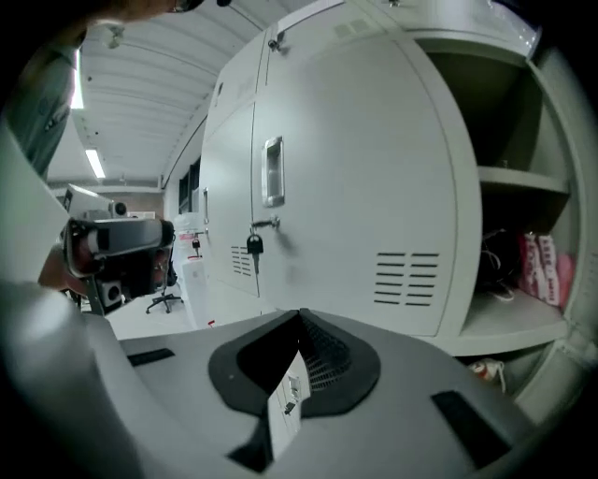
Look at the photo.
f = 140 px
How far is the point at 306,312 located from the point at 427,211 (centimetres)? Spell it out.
Fifteen centimetres.
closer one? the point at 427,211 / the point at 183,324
The point at 427,211.
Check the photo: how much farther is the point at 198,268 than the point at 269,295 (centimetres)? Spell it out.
One hundred three centimetres.
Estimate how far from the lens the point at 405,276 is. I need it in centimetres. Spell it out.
Thirteen centimetres.
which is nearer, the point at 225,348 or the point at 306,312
The point at 225,348.
